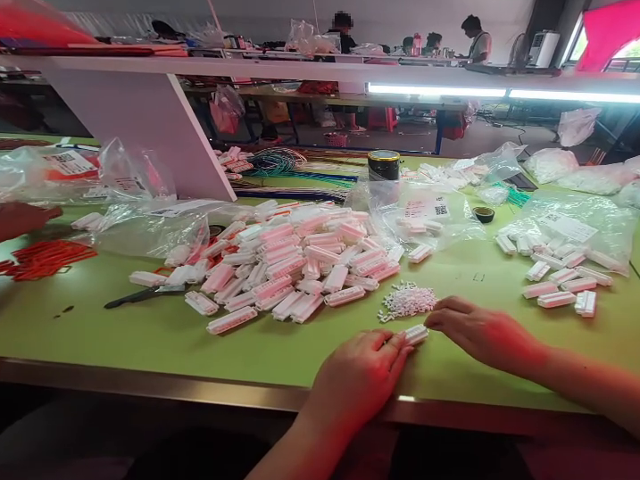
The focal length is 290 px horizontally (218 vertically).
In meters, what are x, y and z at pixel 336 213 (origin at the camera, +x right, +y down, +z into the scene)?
(0.031, -0.060, 0.513)

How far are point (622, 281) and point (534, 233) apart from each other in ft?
0.564

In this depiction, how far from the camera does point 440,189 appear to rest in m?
0.683

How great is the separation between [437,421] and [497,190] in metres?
0.607

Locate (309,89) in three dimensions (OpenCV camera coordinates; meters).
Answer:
(-0.068, -1.526, 2.301)

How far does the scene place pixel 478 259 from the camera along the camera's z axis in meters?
0.472

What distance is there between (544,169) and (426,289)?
0.654m

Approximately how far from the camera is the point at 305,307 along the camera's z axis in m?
0.424

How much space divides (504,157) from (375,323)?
593mm

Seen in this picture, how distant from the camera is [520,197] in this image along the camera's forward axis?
2.015ft

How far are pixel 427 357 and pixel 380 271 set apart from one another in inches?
6.86

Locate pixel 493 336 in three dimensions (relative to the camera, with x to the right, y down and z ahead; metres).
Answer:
(0.172, 0.130, 0.260)

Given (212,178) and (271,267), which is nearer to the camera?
(271,267)

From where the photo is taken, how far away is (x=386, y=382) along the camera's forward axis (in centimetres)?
28.9

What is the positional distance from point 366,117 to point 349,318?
378.9 centimetres

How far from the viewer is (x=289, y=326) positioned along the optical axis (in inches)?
16.64

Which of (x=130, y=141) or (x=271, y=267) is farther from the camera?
(x=130, y=141)

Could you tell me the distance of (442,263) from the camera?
480 mm

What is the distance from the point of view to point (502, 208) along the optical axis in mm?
597

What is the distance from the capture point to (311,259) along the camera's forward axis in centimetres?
47.7
